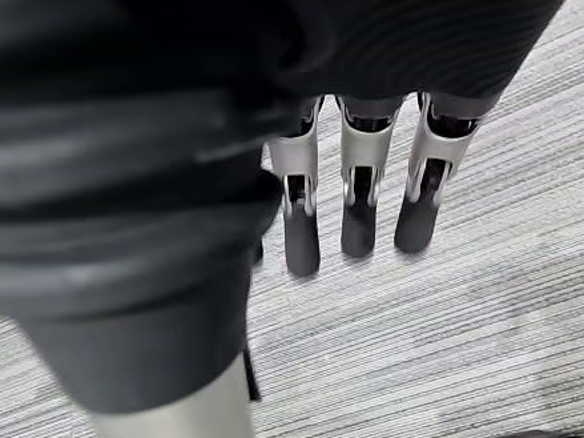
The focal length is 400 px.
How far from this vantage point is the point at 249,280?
0.074 meters

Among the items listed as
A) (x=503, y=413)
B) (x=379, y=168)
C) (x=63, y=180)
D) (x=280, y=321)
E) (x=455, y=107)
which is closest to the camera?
(x=63, y=180)

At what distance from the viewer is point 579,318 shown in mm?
458

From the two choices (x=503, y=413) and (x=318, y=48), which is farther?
(x=503, y=413)

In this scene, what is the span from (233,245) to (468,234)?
0.539 metres

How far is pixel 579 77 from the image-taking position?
0.531 metres

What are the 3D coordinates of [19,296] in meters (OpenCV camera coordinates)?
(-0.036, 0.010, 0.057)

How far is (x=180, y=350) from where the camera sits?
6.4cm

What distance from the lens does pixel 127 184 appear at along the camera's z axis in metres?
0.054

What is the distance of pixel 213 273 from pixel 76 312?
1.9cm

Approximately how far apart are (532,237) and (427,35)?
52.9cm

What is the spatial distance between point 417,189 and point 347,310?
467 mm

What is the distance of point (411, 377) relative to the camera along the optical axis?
1.704ft

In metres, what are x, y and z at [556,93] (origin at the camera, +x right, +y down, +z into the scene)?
(0.370, -0.176, 0.538)

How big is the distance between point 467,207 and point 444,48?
526 millimetres

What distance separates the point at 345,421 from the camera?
540mm

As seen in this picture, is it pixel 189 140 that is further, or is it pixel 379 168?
pixel 379 168

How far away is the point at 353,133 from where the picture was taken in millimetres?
134

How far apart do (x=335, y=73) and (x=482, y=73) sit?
31mm

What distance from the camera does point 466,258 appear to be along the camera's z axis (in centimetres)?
53.0

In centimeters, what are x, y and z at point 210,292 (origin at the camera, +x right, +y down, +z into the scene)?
(-1.3, 1.1, 6.3)

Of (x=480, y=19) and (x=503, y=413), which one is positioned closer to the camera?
(x=480, y=19)

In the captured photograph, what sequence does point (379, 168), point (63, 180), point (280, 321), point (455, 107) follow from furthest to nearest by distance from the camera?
point (280, 321), point (379, 168), point (455, 107), point (63, 180)
